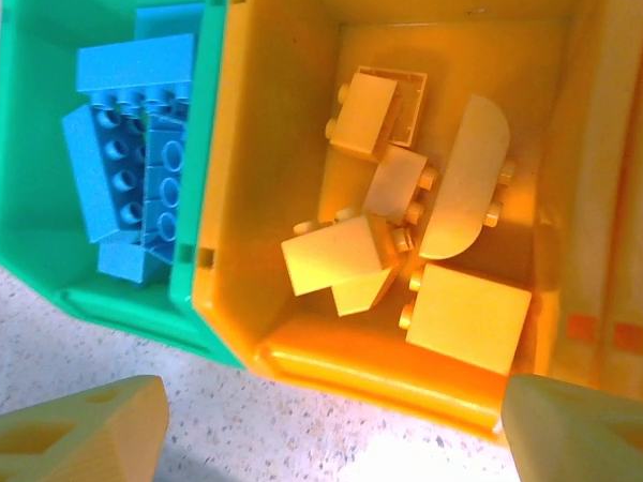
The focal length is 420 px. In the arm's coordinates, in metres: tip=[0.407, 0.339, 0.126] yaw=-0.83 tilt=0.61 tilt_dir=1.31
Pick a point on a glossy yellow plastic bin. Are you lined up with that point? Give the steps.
Glossy yellow plastic bin: at (553, 48)
Going straight down, the gripper lands at: (401, 336)
Gap right in the picture ≈ 0.060 m
Gap up in the picture ≈ 0.116 m
Picture right, in the arm's axes = (cos(yaw), sin(yaw)) = (cos(-0.83), sin(-0.83)) = (0.675, -0.738)
Picture up, in the arm's axes = (-sin(yaw), cos(yaw)) = (0.738, 0.675)
Move = gap right × picture right + gap up × picture up = 0.060 × (0.675, -0.738) + 0.116 × (0.738, 0.675) = (0.126, 0.034) m
Target = tip + move = (0.407, 0.339) + (0.126, 0.034) = (0.533, 0.373) m
Length of the move = √(0.126² + 0.034²) = 0.131 m
Lined up (within 0.02 m)? 0.131 ≥ 0.02, so no
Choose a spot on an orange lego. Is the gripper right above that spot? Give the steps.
Orange lego: at (465, 316)
Going straight down, the gripper lands at: (401, 336)
Gap right in the picture ≈ 0.024 m
Gap up in the picture ≈ 0.009 m
Picture right, in the arm's axes = (cos(yaw), sin(yaw)) = (cos(-0.83), sin(-0.83)) = (0.675, -0.738)
Picture up, in the arm's axes = (-sin(yaw), cos(yaw)) = (0.738, 0.675)
Move = gap right × picture right + gap up × picture up = 0.024 × (0.675, -0.738) + 0.009 × (0.738, 0.675) = (0.023, -0.012) m
Target = tip + move = (0.407, 0.339) + (0.023, -0.012) = (0.430, 0.327) m
Length of the move = √(0.023² + (-0.012)²) = 0.026 m
Lined up (within 0.02 m)? 0.026 ≥ 0.02, so no
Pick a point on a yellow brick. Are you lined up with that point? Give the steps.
Yellow brick: at (345, 251)
Going straight down, the gripper lands at: (401, 336)
Gap right in the picture ≈ -0.011 m
Gap up in the picture ≈ 0.033 m
Picture right, in the arm's axes = (cos(yaw), sin(yaw)) = (cos(-0.83), sin(-0.83)) = (0.675, -0.738)
Picture up, in the arm's axes = (-sin(yaw), cos(yaw)) = (0.738, 0.675)
Move = gap right × picture right + gap up × picture up = -0.011 × (0.675, -0.738) + 0.033 × (0.738, 0.675) = (0.017, 0.030) m
Target = tip + move = (0.407, 0.339) + (0.017, 0.030) = (0.424, 0.369) m
Length of the move = √(0.017² + 0.030²) = 0.034 m
Lined up (within 0.02 m)? 0.034 ≥ 0.02, so no
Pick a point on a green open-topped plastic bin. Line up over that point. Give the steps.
Green open-topped plastic bin: at (53, 16)
Going straight down, the gripper lands at: (401, 336)
Gap right in the picture ≈ -0.151 m
Gap up in the picture ≈ 0.143 m
Picture right, in the arm's axes = (cos(yaw), sin(yaw)) = (cos(-0.83), sin(-0.83)) = (0.675, -0.738)
Picture up, in the arm's axes = (-sin(yaw), cos(yaw)) = (0.738, 0.675)
Move = gap right × picture right + gap up × picture up = -0.151 × (0.675, -0.738) + 0.143 × (0.738, 0.675) = (0.004, 0.208) m
Target = tip + move = (0.407, 0.339) + (0.004, 0.208) = (0.411, 0.547) m
Length of the move = √(0.004² + 0.208²) = 0.208 m
Lined up before the move (within 0.02 m)? 0.208 ≥ 0.02, so no
